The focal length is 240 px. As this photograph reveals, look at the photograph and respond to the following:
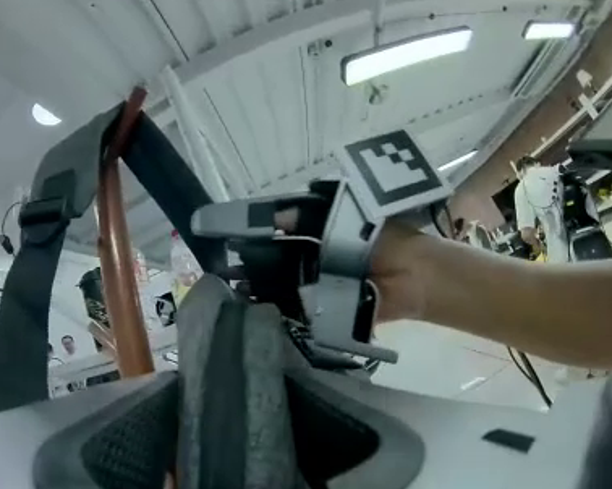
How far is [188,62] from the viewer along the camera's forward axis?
3.740 ft

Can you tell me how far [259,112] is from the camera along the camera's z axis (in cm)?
187.2

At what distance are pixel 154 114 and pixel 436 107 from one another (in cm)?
379.0

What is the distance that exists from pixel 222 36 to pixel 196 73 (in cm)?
29.2

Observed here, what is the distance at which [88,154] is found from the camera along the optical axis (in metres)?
0.13

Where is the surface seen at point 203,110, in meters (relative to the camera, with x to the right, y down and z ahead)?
(-0.693, -0.997, 1.556)

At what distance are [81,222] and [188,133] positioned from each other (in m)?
0.50

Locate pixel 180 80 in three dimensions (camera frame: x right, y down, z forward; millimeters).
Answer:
(-645, -959, 1120)

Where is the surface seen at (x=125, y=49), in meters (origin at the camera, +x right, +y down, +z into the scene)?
(-0.852, -1.072, 0.860)

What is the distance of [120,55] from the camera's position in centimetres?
87.2

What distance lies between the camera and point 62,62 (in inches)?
25.63

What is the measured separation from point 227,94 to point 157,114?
1368 mm

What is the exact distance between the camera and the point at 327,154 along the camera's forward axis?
3049mm

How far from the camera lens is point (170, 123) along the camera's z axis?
0.44m

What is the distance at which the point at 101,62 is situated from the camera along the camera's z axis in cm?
82.1

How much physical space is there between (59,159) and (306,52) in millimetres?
1935

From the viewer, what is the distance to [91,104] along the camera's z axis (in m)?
0.95
